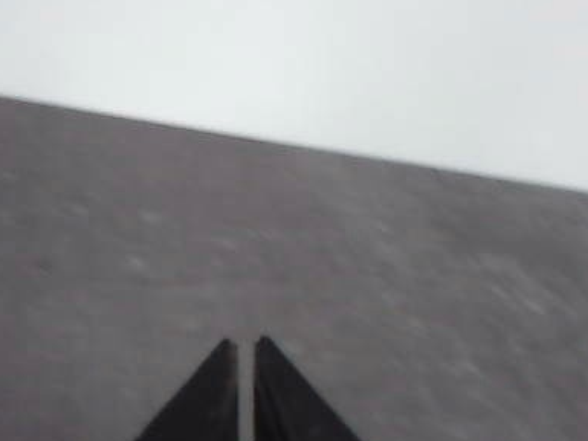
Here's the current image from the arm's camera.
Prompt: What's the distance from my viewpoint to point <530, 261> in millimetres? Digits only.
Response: 845

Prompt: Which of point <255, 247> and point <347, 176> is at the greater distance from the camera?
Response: point <347, 176>

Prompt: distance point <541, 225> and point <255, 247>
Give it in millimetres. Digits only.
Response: 452

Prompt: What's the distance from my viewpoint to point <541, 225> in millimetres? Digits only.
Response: 943

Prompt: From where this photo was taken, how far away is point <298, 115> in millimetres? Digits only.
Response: 864

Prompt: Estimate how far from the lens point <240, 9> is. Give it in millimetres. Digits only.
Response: 763

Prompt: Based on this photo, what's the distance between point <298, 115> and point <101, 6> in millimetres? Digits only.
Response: 274

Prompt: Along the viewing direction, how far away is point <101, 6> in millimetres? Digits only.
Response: 714

